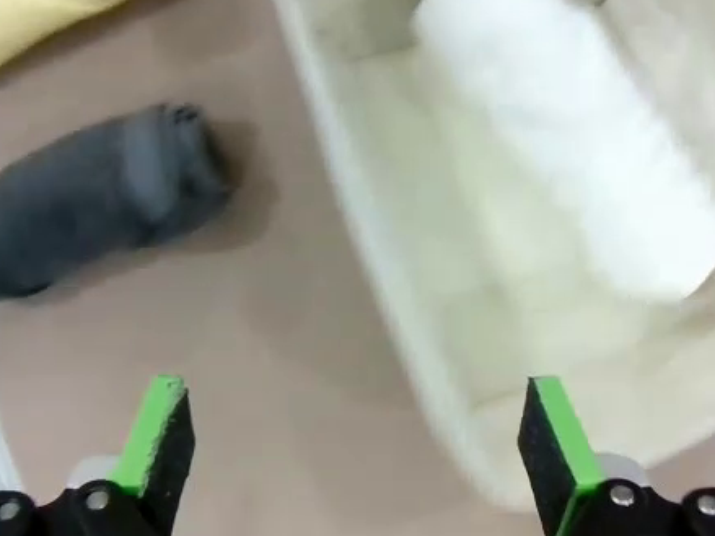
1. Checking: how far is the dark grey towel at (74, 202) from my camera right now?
305 mm
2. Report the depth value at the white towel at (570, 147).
284 mm
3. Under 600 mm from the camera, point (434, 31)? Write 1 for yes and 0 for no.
1
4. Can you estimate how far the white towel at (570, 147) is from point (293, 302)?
186 mm
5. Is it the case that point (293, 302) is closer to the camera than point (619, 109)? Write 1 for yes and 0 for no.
0
